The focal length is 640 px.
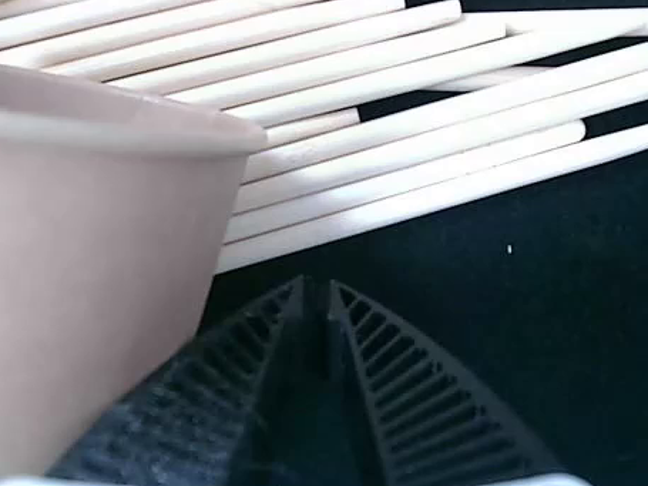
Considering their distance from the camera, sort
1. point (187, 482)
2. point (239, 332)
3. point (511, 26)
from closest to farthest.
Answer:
point (187, 482)
point (239, 332)
point (511, 26)

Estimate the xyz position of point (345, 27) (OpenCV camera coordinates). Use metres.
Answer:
(0.005, -0.052, 0.153)

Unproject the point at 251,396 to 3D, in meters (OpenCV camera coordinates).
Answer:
(-0.011, 0.023, 0.101)

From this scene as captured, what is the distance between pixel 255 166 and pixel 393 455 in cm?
8.5

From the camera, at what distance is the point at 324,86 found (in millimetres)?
155

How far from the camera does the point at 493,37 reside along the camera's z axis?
151 mm

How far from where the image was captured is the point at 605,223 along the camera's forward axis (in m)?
0.157

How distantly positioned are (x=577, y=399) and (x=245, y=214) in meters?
0.094

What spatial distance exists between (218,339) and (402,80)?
7.8 centimetres

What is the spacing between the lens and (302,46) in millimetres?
154

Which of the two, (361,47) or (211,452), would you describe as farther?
(361,47)

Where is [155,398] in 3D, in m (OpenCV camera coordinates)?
(-0.025, 0.023, 0.100)

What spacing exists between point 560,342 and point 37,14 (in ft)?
0.492

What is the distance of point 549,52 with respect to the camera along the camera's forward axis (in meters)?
0.151

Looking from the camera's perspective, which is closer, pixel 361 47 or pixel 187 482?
pixel 187 482

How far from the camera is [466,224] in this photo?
0.160 metres

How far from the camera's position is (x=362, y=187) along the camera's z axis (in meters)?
0.156

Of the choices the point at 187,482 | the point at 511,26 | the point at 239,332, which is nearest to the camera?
the point at 187,482

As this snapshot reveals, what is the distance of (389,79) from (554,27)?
4.2 cm

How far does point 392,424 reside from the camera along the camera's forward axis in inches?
3.76

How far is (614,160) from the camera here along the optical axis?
0.509 feet

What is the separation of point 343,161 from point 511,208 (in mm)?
43
